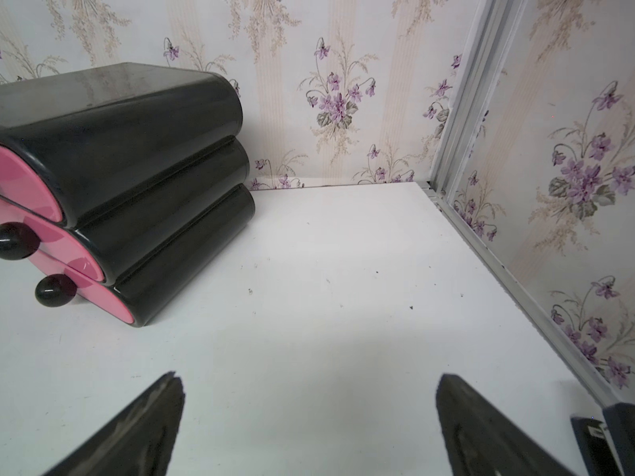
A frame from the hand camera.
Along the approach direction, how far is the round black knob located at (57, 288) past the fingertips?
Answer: 14 cm
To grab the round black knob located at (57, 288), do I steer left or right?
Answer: left
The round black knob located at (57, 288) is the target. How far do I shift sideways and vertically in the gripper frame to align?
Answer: left: 24 cm; down: 7 cm
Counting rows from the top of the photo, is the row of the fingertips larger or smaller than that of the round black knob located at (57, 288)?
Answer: larger
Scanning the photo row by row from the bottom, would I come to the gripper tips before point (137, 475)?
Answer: no
